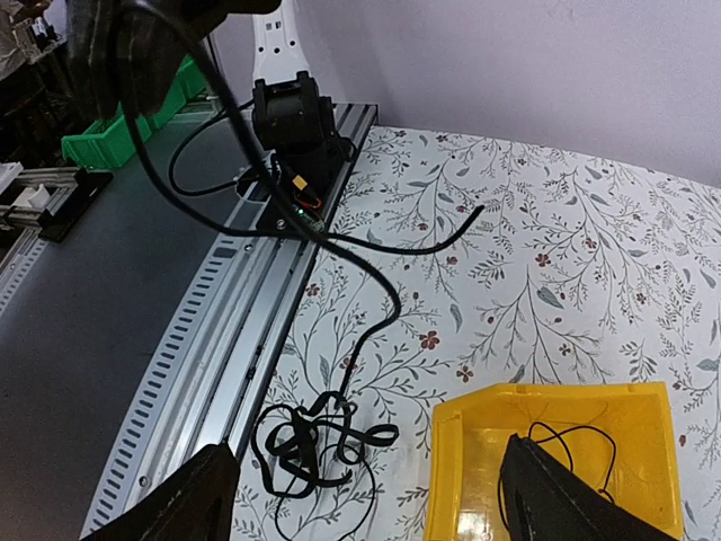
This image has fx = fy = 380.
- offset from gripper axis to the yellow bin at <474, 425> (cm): 9.0 right, 14.6 down
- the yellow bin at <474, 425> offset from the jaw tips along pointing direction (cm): 13.9
